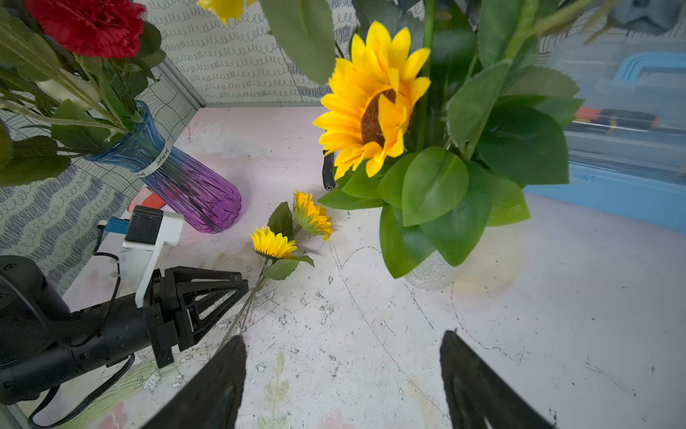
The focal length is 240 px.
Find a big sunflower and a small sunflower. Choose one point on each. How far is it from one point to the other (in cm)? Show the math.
Big sunflower: pixel (387, 69), depth ≈ 12.6 cm
Small sunflower: pixel (311, 216), depth ≈ 36.9 cm
Offset in the image plane ≈ 10.5 cm
Depth offset = 36.9 − 12.6 = 24.3 cm
Total distance = √(offset in the image plane² + depth offset²) = √(10.5² + 24.3²) = 26.5 cm
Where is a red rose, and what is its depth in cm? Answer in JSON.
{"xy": [96, 27], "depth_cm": 19.3}
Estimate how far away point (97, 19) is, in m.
0.193
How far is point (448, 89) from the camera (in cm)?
14.2
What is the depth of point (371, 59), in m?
0.130
